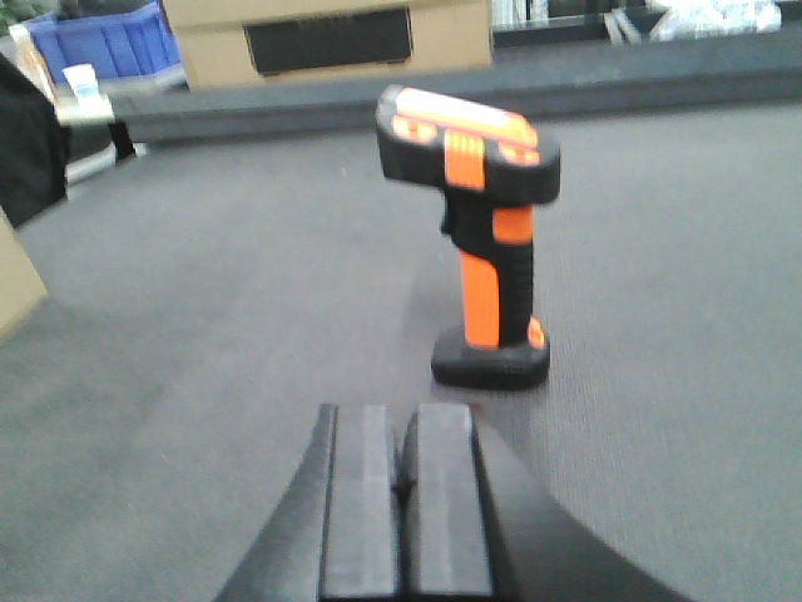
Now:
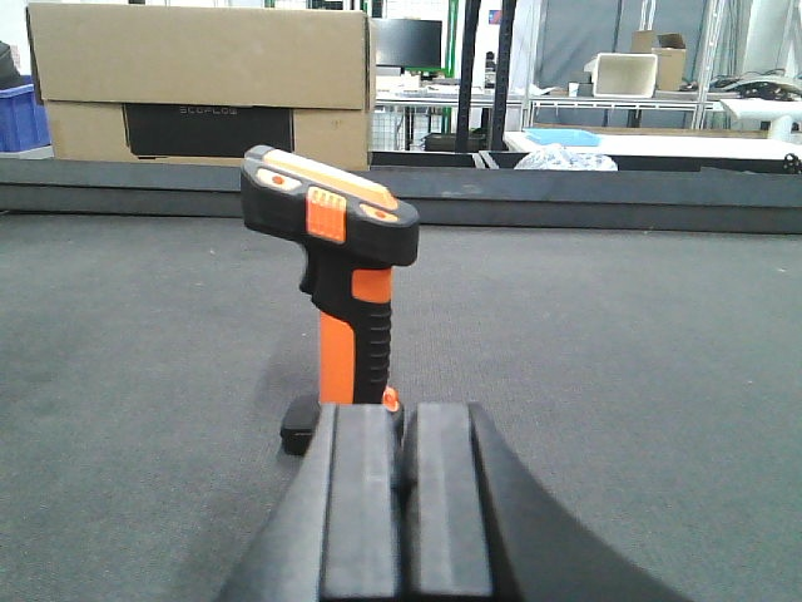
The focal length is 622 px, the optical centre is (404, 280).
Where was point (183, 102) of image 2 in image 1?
[300, 15]
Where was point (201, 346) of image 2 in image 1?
[347, 275]
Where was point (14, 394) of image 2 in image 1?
[196, 330]
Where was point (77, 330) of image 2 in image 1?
[237, 264]
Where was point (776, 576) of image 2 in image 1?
out of view
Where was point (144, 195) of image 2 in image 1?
[274, 115]
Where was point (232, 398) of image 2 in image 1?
[382, 328]
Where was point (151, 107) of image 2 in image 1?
[270, 24]
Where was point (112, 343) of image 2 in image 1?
[269, 275]
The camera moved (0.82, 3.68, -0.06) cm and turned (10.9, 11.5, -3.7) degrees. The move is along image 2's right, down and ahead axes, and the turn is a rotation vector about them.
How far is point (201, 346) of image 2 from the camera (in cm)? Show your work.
In image 1: (347, 275)
Lens distortion: small
Without the rotation = (347, 275) rotated by (-10.9, -11.5, 3.7) degrees = (211, 389)
Parallax in y = 389 - 346 = 43 px
Pixels from centre = 389 - 280 = 109 px
Depth = (focal length * move down - pixels from centre * move ahead) / parallax = (622 * 3.68 - 109 * (-0.06)) / 43 = (2288.96 - (-6.54)) / 43 = 2295.5 / 43 = 53.4 cm
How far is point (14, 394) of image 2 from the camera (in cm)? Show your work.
In image 1: (196, 330)
Lens distortion: small
Without the rotation = (196, 330) rotated by (-10.9, -11.5, 3.7) degrees = (27, 444)
Parallax in y = 444 - 394 = 50 px
Pixels from centre = 444 - 280 = 164 px
Depth = (focal length * move down - pixels from centre * move ahead) / parallax = (622 * 3.68 - 164 * (-0.06)) / 50 = (2288.96 - (-9.84)) / 50 = 2298.8 / 50 = 46.0 cm
